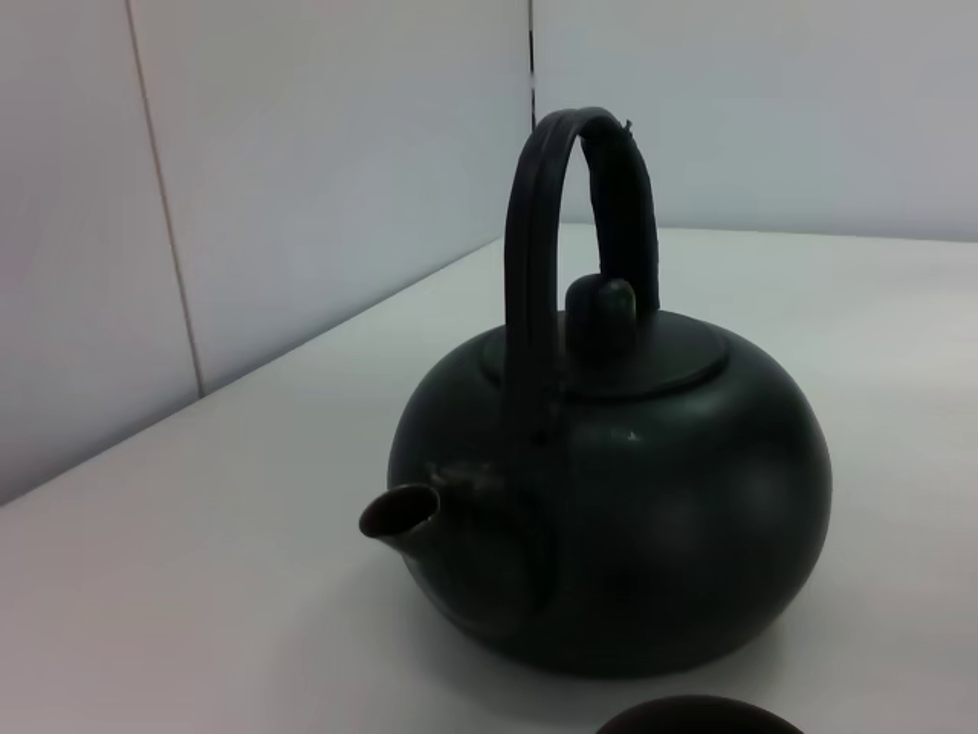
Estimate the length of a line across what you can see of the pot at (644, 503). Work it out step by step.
Physical size ≈ 11.7 cm
Edge pixels: (466, 342), (828, 507)
Size in the image = √((828 - 466)² + (507 - 342)²) = 398 px
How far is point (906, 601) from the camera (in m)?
0.297
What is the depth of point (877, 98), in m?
0.680
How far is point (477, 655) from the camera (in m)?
0.288
